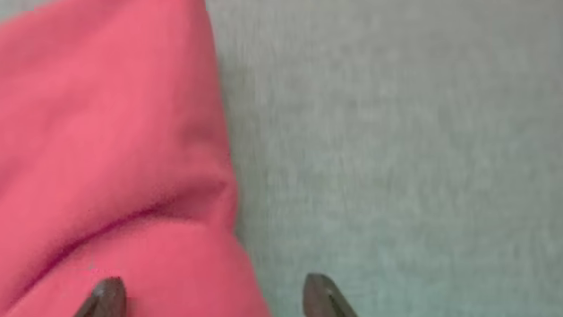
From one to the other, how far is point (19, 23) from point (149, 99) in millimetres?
63

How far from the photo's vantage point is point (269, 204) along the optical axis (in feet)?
0.481

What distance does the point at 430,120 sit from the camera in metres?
0.161

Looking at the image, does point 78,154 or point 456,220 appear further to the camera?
point 456,220

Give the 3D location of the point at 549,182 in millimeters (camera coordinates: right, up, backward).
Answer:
(81, -8, -150)

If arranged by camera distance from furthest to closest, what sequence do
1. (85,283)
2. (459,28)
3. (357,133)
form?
(459,28)
(357,133)
(85,283)

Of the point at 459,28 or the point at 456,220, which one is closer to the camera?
the point at 456,220

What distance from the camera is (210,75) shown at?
5.52 inches

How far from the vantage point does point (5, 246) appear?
0.371 ft

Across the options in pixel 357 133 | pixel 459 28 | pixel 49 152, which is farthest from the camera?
pixel 459 28

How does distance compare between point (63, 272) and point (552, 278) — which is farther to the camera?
point (552, 278)

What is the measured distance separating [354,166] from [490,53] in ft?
0.210

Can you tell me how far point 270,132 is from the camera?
160mm

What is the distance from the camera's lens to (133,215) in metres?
0.119

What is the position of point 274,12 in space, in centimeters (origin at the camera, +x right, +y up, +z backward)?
(-0.4, 5.5, -18.8)

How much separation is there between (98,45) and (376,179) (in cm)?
9.9

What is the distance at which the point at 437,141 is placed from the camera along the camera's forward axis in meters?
0.157

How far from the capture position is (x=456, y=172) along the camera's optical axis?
0.152 metres

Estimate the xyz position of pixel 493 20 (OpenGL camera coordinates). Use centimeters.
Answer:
(7.4, 4.7, -18.2)

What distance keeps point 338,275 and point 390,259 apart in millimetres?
16

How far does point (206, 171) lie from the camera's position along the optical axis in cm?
12.4

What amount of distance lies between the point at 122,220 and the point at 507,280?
0.370 ft

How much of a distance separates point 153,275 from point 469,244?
9.5cm
